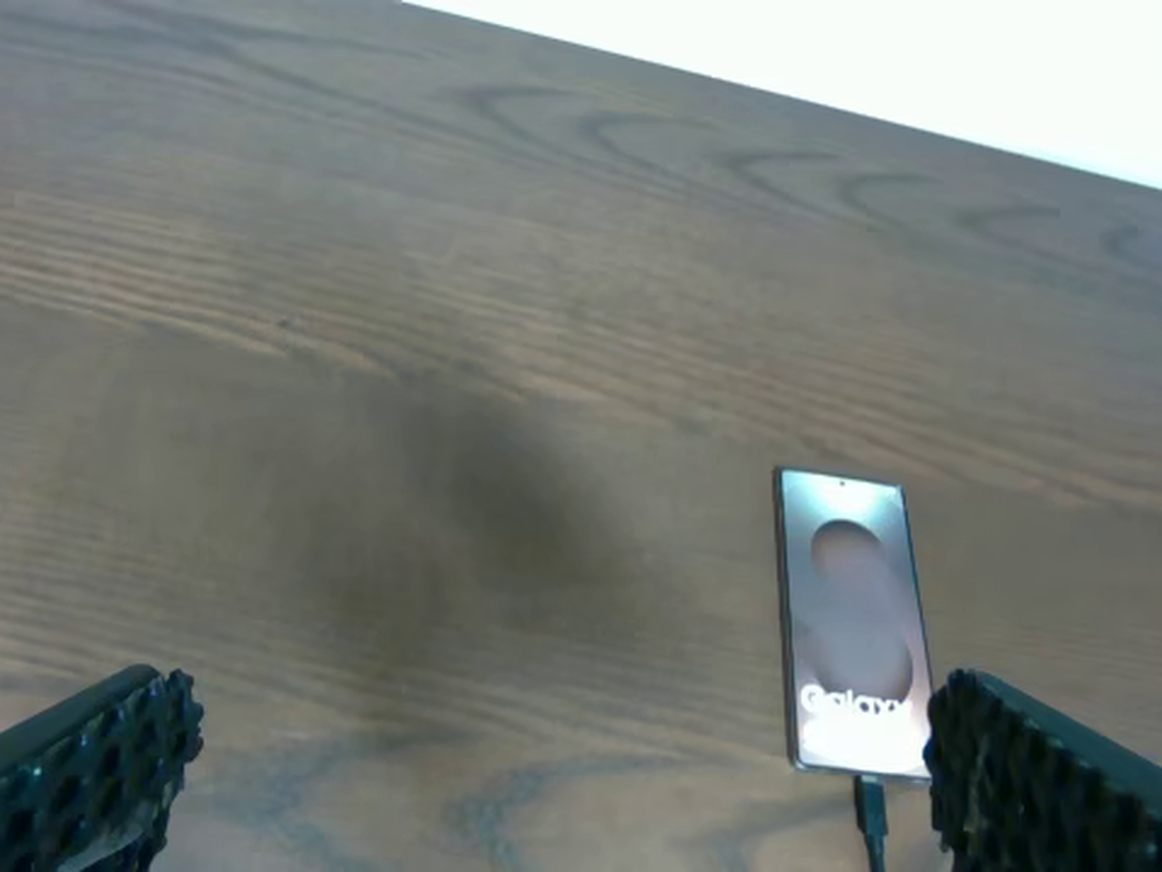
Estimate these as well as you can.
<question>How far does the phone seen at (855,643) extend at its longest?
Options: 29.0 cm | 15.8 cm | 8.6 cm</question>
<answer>15.8 cm</answer>
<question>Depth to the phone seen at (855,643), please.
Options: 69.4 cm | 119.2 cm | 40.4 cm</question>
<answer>40.4 cm</answer>
